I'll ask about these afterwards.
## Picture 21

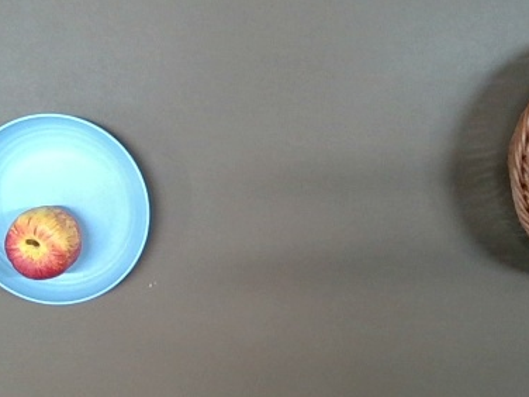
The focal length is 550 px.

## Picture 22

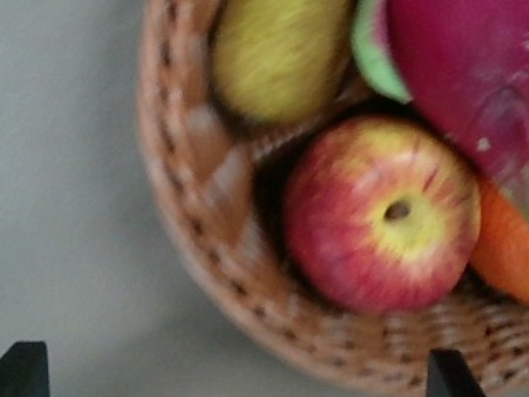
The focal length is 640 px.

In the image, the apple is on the right.
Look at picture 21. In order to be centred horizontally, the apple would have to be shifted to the right.
